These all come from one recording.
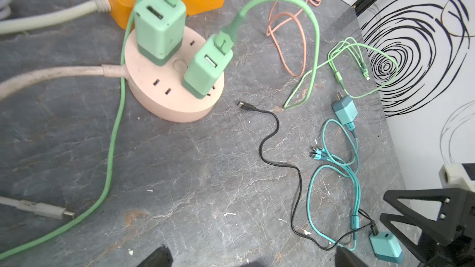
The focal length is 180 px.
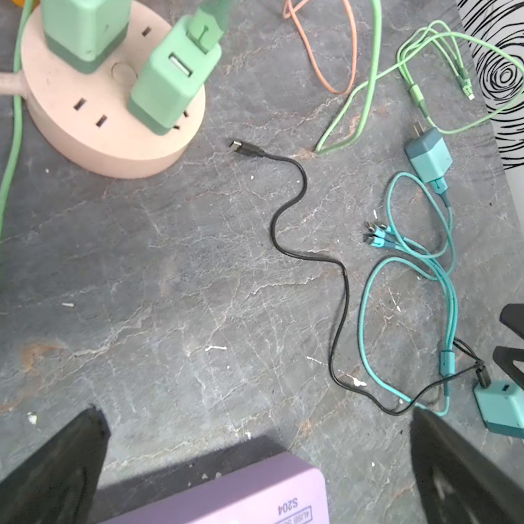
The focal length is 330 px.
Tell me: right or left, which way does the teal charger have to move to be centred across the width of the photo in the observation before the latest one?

left

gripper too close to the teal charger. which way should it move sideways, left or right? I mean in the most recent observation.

left

